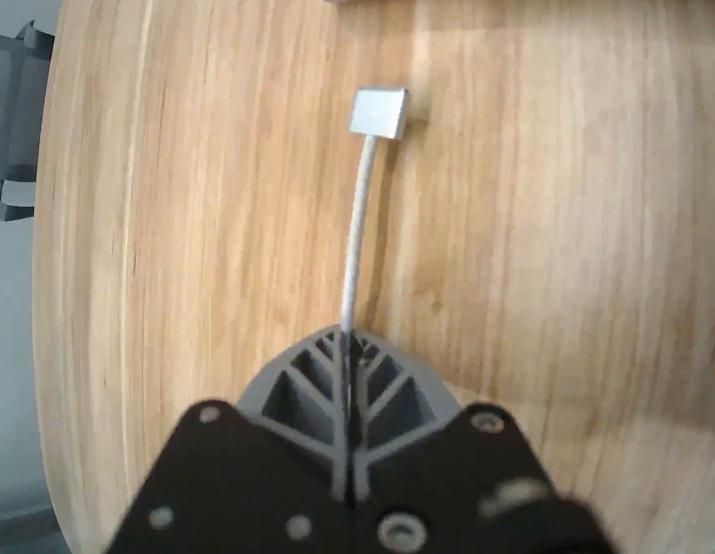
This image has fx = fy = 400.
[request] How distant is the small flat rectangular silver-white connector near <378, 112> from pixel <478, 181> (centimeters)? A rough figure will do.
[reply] Around 3 centimetres.
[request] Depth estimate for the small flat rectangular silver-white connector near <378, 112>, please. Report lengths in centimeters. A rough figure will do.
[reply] It's roughly 10 centimetres from the lens.
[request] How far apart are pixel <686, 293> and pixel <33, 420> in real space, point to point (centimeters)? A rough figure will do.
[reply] Around 213 centimetres.
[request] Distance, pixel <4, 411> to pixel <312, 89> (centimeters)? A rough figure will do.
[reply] roughly 203 centimetres
